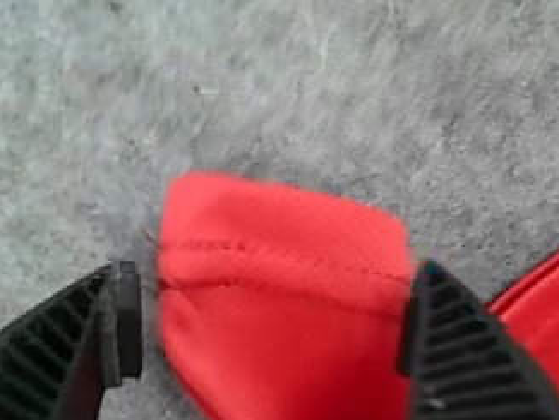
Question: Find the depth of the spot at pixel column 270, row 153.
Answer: About 14 centimetres

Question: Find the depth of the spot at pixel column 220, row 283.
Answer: About 13 centimetres

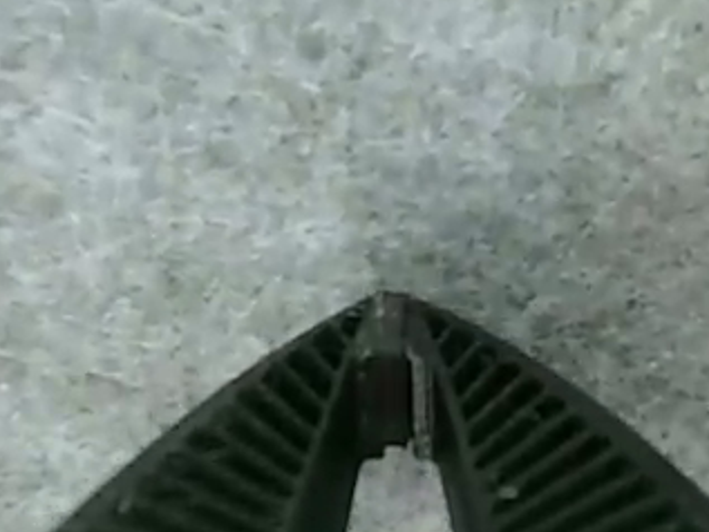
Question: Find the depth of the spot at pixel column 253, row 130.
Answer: About 11 centimetres

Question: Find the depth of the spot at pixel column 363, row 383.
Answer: About 11 centimetres

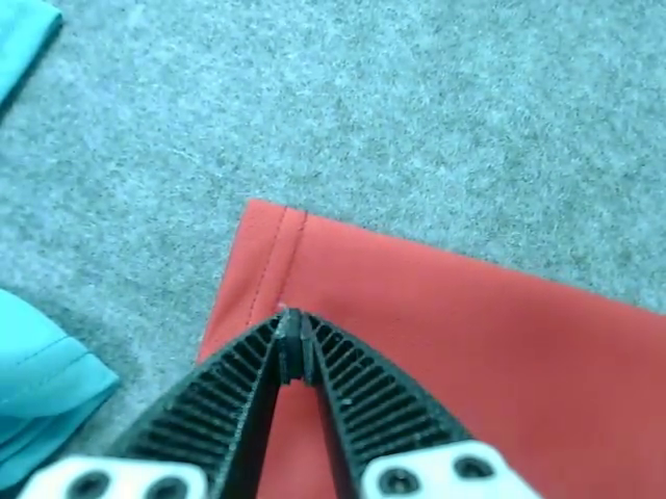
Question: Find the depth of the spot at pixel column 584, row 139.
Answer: About 17 centimetres

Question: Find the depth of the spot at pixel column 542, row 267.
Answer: About 16 centimetres

